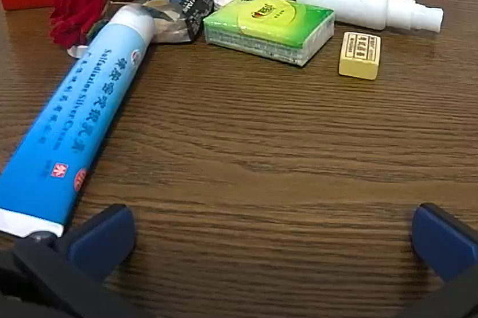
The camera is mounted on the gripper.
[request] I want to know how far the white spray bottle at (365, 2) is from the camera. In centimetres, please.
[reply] 26.0 cm, roughly.
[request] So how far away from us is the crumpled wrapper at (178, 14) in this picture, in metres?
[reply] 0.249 m or so.
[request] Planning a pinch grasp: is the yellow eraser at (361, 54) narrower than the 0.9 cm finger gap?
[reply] nope
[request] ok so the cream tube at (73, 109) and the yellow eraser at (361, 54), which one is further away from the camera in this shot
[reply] The more distant is the yellow eraser.
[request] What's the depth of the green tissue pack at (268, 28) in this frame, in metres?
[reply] The green tissue pack at (268, 28) sits about 0.235 m away.
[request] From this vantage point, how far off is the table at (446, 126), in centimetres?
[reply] It's 20.0 cm away.
